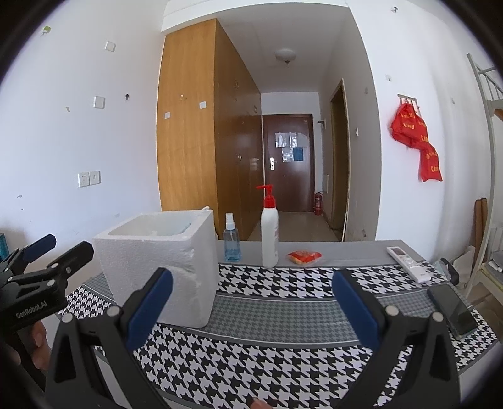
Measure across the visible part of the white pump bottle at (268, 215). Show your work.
Real span: about 19.9 cm
Opposite edges: (266, 185), (272, 267)
Span in the image = sqrt((272 - 266)^2 + (267 - 185)^2) = 82 px
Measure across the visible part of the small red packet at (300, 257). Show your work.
Real span: about 8.2 cm
Opposite edges: (288, 257), (320, 257)
Span in the image = 320 - 288 = 32 px
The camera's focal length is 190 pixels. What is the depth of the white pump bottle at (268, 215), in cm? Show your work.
Distance = focal length * real span / span in the image = 190 * 19.9 / 82 = 46.1 cm
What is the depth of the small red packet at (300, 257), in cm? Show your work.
Distance = focal length * real span / span in the image = 190 * 8.2 / 32 = 48.7 cm
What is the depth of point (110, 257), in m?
0.23
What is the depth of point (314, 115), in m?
3.39
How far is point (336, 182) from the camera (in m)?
2.60
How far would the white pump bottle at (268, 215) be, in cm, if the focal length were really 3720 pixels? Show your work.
Distance = focal length * real span / span in the image = 3720 * 19.9 / 82 = 902.8 cm
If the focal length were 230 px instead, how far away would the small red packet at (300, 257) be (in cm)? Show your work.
Distance = focal length * real span / span in the image = 230 * 8.2 / 32 = 58.9 cm
